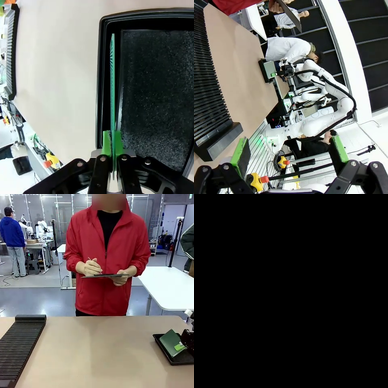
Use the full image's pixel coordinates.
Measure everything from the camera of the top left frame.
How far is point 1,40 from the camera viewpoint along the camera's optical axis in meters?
1.69

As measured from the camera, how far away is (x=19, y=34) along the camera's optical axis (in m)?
0.53

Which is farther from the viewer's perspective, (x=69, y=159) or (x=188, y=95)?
(x=69, y=159)

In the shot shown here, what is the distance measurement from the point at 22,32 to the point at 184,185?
2.110 feet

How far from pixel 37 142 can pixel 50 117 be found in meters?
0.62

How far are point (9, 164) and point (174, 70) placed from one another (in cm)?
388.2

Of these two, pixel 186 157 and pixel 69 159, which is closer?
pixel 186 157

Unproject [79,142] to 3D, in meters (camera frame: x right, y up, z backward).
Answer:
(-0.038, -0.097, -0.298)

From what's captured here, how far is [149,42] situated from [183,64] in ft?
0.15

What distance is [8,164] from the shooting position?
2.84 m

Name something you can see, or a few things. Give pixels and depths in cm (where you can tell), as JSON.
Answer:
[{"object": "PCB", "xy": [112, 80]}, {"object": "foam-lined tray", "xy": [163, 89], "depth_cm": 14.4}]

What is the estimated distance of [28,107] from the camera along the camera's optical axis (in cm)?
54.9

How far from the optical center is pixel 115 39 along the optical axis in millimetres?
175

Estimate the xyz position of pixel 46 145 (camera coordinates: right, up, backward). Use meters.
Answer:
(-0.178, -0.166, -0.468)

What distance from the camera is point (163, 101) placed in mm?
147

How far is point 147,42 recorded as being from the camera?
14.9 centimetres

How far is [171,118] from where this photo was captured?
0.464ft

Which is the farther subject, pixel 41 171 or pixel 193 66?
pixel 41 171
